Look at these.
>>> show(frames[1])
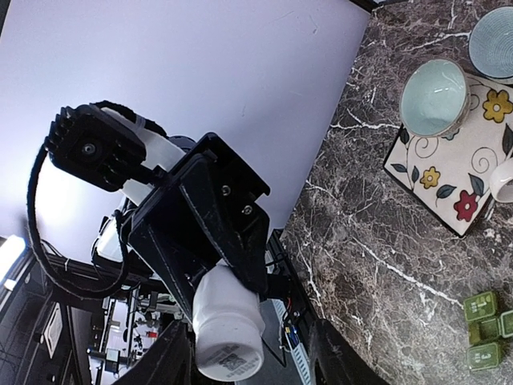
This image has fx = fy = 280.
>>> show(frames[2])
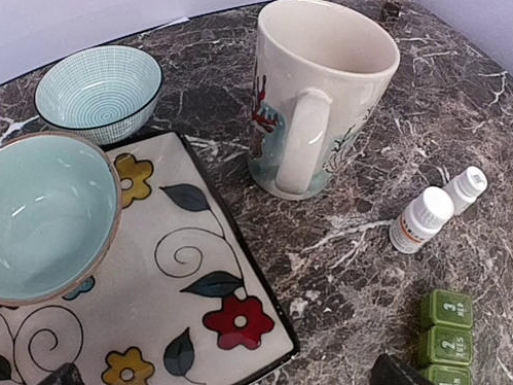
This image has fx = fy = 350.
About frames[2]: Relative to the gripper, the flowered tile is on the left.
